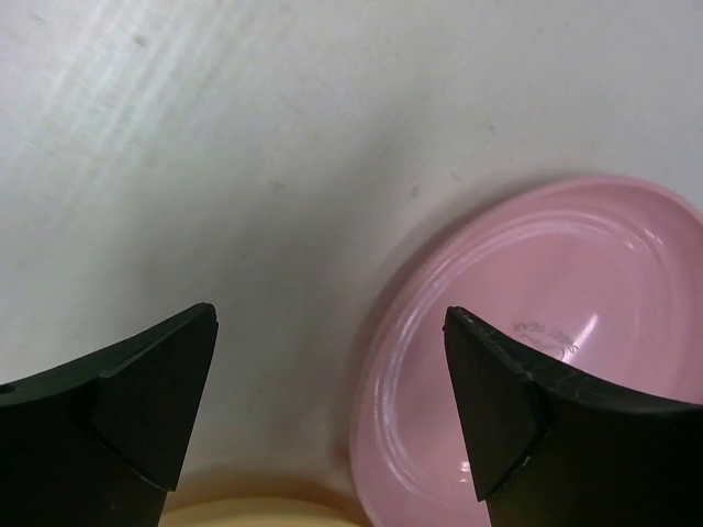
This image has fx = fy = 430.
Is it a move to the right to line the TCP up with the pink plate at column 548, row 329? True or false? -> true
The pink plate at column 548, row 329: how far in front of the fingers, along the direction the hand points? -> 2.7 centimeters
